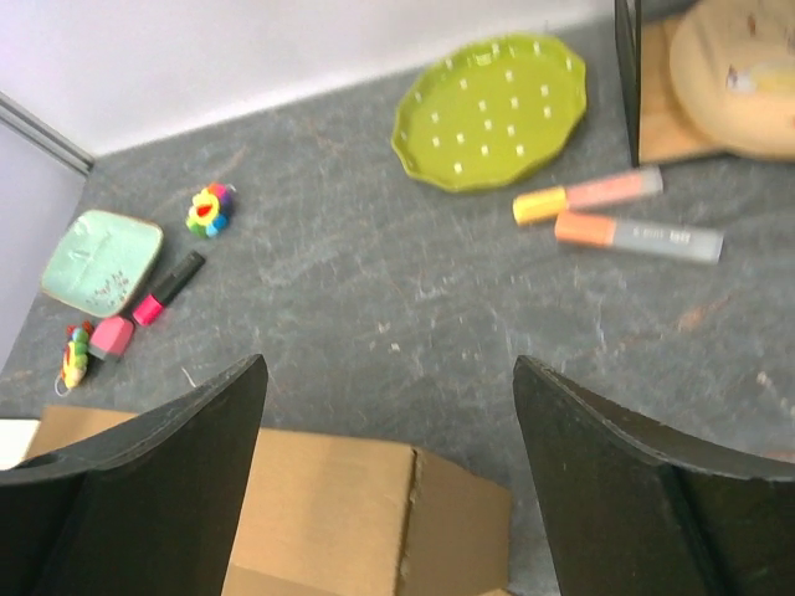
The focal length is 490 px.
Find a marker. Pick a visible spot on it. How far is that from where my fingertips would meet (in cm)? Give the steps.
Where the fingertips would meet: pixel (388, 367), depth ≈ 14.9 cm
Marker: pixel (153, 304), depth ≈ 57.0 cm
Ahead = object depth − fingertip depth = 57.0 − 14.9 = 42.1 cm
Right of the fingertips ≈ -28.3 cm
Down from the fingertips ≈ -1.4 cm
Straight-line distance = √(ahead² + right² + down²) = √(42.1² + (-28.3)² + (-1.4)²) = 50.7 cm
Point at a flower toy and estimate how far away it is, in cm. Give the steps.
Position in the image: (211, 210)
Edge pixels: (202, 237), (218, 184)
Apparent size = √((218 − 202)² + (237 − 184)²) = 55 px
Physical size ≈ 7.0 cm
Distance = focal length × physical size ÷ apparent size = 490 × 7.0 ÷ 55 = 62.4 cm
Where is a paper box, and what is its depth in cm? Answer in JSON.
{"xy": [345, 515], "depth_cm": 19.9}
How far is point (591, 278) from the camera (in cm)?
38.5
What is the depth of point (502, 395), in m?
0.38
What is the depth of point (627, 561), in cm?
7.8
